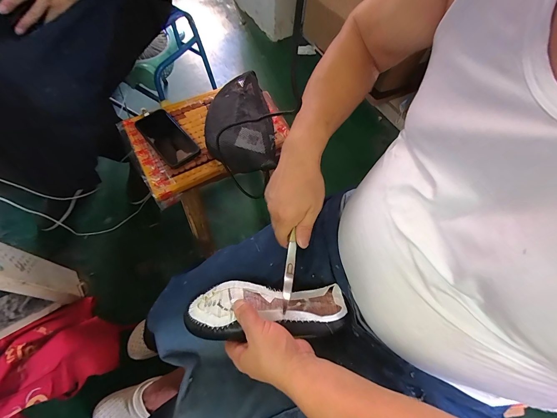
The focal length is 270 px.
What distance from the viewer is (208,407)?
36.8 centimetres

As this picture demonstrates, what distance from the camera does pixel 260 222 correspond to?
1.02m

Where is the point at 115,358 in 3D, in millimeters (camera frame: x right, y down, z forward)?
(-486, 444, 807)

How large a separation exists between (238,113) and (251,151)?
0.10 m

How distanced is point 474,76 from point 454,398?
1.146 ft

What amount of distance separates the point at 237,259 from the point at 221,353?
149mm

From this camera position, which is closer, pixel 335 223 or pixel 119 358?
pixel 335 223

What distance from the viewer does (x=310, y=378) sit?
0.28m

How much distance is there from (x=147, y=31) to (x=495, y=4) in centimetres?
79.8

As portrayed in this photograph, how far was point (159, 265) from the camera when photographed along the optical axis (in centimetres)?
93.1

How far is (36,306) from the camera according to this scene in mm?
764

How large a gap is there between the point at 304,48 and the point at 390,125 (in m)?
0.61

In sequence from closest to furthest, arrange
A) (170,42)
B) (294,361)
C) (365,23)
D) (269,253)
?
1. (294,361)
2. (365,23)
3. (269,253)
4. (170,42)

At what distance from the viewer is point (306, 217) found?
0.36m

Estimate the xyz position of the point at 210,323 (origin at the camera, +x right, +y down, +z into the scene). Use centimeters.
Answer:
(-9.0, 15.2, 35.8)

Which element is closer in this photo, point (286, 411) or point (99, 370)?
point (286, 411)

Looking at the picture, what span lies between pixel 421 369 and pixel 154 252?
0.85 m

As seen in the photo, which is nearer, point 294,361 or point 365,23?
point 294,361

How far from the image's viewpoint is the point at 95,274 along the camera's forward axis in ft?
2.89

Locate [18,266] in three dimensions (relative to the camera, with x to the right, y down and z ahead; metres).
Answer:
(-0.617, 0.136, 0.642)

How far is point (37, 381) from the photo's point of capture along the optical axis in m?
0.72

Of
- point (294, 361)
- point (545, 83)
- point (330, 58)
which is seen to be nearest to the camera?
point (545, 83)

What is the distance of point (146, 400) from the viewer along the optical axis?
68.7 centimetres
